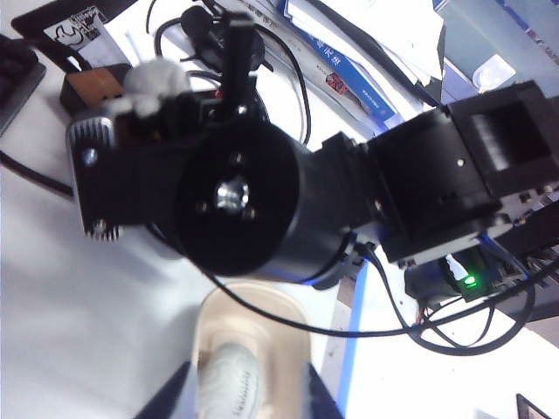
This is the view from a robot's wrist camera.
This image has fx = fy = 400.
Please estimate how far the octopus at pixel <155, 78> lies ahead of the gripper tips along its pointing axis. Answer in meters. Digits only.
0.260
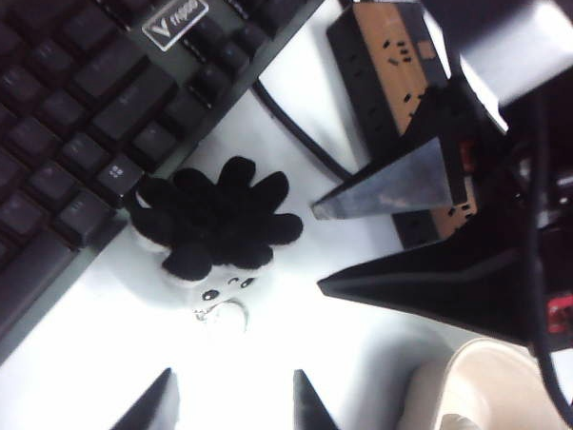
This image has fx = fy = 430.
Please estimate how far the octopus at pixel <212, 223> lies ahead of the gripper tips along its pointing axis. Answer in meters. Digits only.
0.112
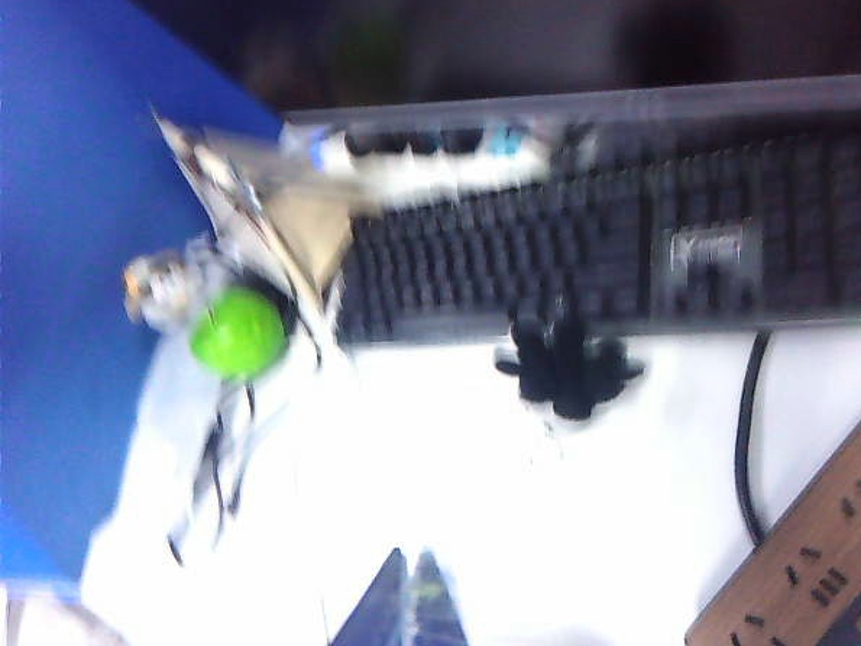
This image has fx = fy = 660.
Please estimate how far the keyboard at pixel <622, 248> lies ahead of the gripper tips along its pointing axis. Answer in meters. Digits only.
0.322
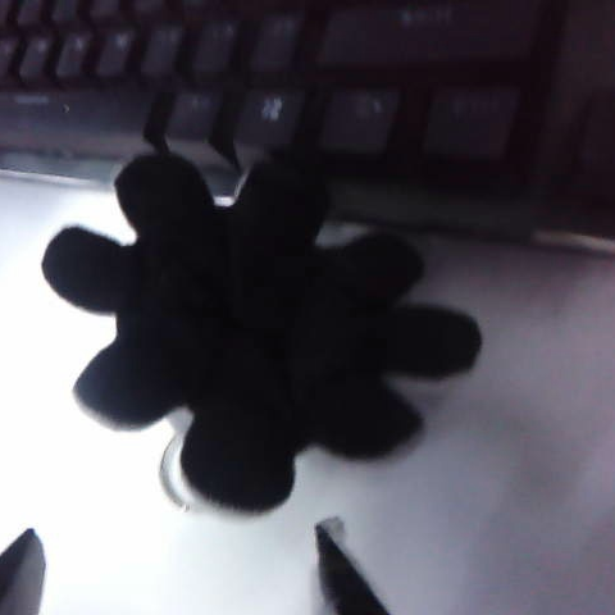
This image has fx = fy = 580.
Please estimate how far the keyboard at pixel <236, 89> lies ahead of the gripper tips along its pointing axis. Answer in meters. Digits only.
0.095
